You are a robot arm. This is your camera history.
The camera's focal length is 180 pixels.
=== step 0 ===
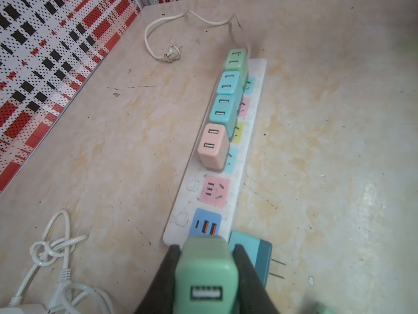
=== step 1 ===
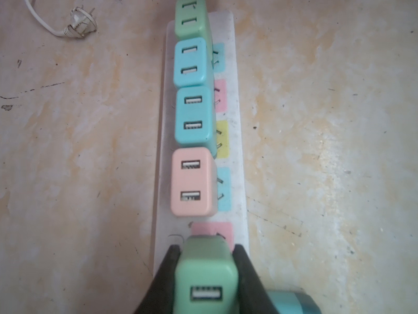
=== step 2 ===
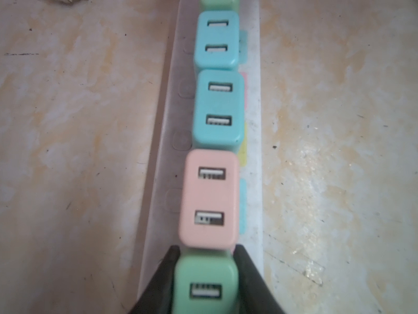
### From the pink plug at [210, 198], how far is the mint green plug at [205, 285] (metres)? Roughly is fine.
0.03

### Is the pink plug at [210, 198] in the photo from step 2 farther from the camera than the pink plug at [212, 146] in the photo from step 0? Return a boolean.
False

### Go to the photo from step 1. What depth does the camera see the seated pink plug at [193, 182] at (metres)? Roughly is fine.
0.11

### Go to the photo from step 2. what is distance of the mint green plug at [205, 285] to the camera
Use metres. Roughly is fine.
0.07

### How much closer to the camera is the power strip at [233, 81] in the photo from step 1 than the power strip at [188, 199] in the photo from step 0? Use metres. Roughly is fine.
0.05

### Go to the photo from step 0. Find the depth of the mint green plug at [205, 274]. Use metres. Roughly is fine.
0.07

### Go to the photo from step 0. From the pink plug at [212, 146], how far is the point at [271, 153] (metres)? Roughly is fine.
0.10

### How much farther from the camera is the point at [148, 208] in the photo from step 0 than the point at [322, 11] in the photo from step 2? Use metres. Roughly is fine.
0.07

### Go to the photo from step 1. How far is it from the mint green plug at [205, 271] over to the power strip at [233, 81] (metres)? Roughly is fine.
0.16

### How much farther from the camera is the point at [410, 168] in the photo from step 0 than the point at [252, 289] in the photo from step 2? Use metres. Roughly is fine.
0.14

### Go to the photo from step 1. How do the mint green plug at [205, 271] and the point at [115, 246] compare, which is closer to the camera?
mint green plug at [205, 271]

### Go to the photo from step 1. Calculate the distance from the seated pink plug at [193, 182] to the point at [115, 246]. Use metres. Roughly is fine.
0.14

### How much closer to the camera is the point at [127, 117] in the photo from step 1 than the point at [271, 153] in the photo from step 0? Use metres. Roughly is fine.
0.04

